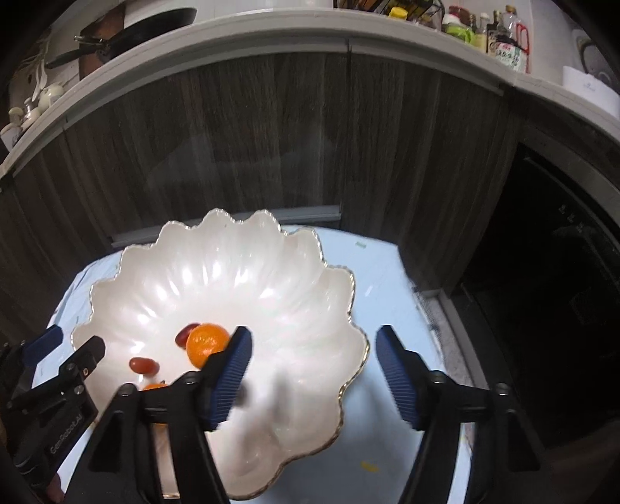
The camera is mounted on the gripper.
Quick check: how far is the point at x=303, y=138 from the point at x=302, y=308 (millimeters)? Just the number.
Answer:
303
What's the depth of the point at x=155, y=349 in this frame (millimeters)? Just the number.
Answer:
208
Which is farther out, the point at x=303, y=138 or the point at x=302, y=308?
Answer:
point at x=303, y=138
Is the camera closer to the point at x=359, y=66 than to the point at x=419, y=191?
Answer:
yep
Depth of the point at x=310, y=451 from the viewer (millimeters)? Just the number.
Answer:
110
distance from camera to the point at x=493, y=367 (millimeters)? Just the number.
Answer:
492
